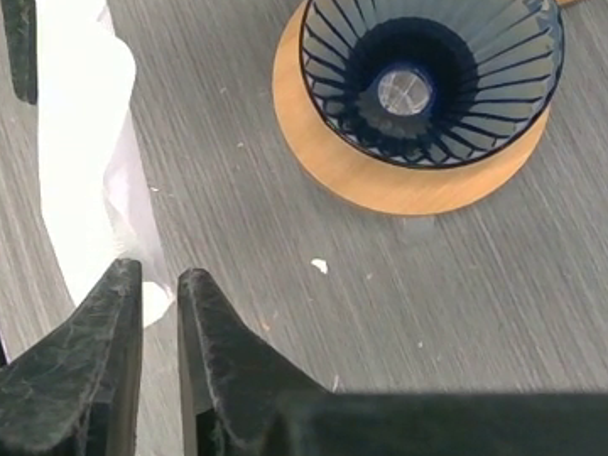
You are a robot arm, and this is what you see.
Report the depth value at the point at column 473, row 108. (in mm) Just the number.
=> 325
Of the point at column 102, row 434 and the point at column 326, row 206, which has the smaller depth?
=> point at column 102, row 434
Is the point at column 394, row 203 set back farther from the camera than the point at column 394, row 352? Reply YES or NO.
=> NO.
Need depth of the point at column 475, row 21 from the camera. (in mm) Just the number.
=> 318
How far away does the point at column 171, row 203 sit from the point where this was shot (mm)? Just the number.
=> 423
